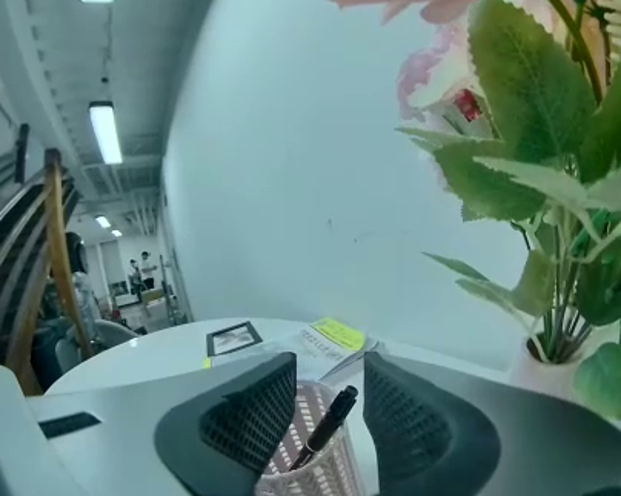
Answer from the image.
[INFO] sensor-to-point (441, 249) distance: 27.5 cm
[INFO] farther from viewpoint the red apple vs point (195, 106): not in view
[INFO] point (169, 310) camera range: 380.2 cm
